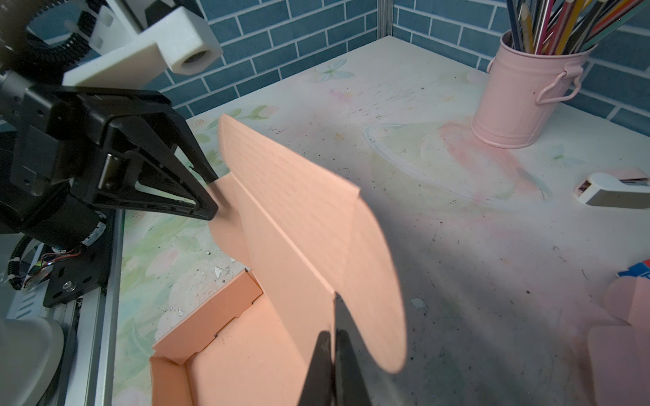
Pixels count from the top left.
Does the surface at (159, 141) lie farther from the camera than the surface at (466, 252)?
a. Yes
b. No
b. No
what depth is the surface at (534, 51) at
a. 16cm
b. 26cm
b. 26cm
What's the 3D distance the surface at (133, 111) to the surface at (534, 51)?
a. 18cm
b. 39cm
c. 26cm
b. 39cm
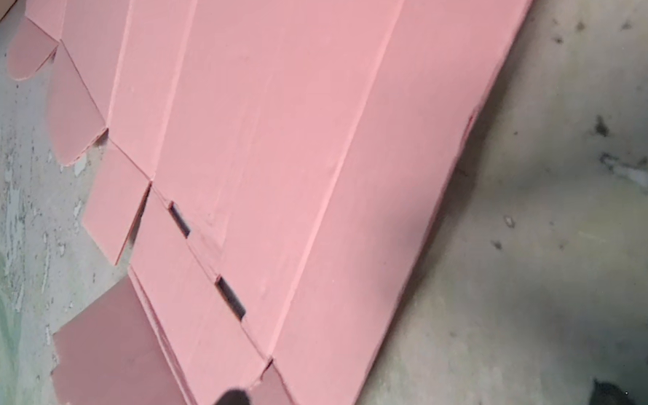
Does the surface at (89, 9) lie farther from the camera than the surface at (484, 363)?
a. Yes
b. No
a. Yes
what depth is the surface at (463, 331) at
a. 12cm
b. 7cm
a. 12cm
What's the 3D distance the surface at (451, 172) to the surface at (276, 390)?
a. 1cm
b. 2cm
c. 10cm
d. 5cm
c. 10cm
